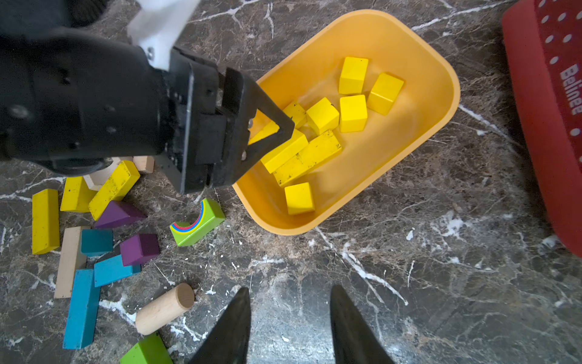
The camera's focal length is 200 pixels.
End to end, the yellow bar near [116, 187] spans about 96 millimetres.
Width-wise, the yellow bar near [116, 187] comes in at 34 millimetres.
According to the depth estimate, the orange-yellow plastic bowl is 247 millimetres from the camera.
